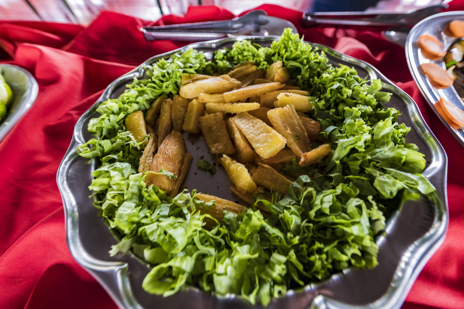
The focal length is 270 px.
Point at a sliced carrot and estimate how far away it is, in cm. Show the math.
Location: (444, 114)
Endpoints: (435, 102), (456, 129)
Apparent span = √((456 − 435)² + (129 − 102)²) = 34 px
Physical span ≈ 3.8 cm
Distance = focal length × physical span / apparent span = 270 × 3.8 / 34 = 30.2 cm
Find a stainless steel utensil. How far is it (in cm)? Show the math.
Location: (220, 28)
Endpoints: (144, 35), (291, 24)
Apparent span = √((291 − 144)² + (35 − 24)²) = 147 px
Physical span ≈ 24.2 cm
Distance = focal length × physical span / apparent span = 270 × 24.2 / 147 = 44.4 cm
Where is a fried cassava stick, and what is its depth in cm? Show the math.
Location: (167, 161)
Endpoints: (158, 186), (177, 131)
Apparent span = √((177 − 158)² + (186 − 131)²) = 58 px
Physical span ≈ 5.7 cm
Distance = focal length × physical span / apparent span = 270 × 5.7 / 58 = 26.5 cm
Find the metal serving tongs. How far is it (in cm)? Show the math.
Location: (370, 18)
Endpoints: (302, 22), (445, 7)
Apparent span = √((445 − 302)² + (22 − 7)²) = 144 px
Physical span ≈ 23.3 cm
Distance = focal length × physical span / apparent span = 270 × 23.3 / 144 = 43.7 cm
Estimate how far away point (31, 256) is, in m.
0.233
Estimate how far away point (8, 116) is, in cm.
33.5
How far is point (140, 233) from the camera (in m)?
0.205
